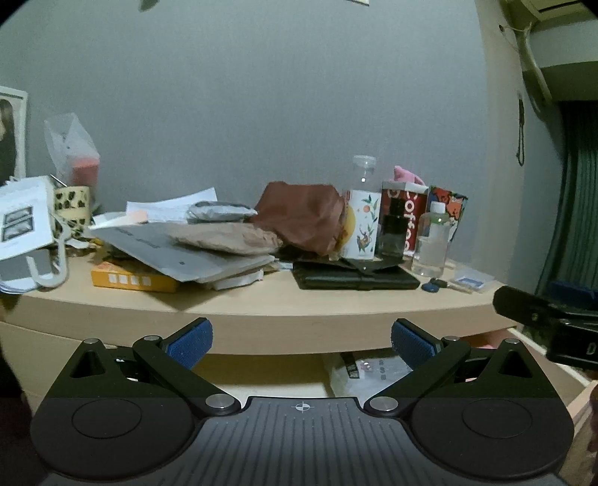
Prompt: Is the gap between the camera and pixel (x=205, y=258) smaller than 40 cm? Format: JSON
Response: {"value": true}

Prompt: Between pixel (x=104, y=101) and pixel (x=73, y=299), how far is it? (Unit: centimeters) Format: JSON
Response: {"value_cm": 55.7}

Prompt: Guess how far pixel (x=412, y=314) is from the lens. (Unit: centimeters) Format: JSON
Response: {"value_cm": 29.7}

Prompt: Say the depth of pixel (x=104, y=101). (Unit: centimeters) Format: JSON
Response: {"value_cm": 47.6}

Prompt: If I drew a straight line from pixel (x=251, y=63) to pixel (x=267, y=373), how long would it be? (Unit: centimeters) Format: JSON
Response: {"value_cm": 64.2}

